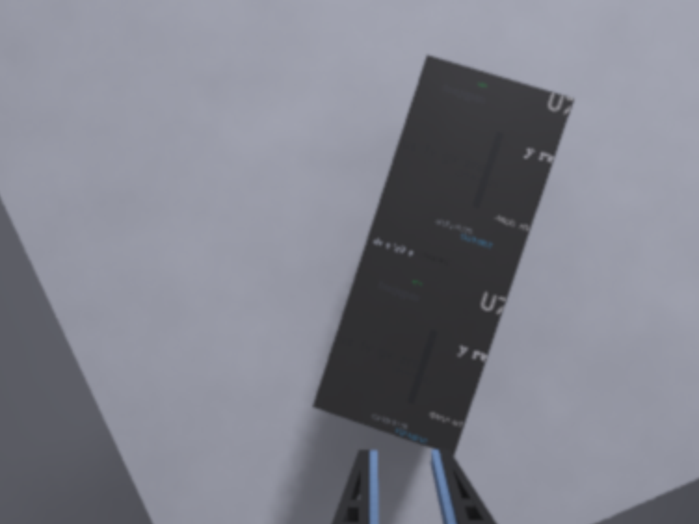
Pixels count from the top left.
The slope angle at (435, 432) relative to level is 0 deg.
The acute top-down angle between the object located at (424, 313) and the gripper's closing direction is 72 deg.
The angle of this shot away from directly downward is 9 deg.
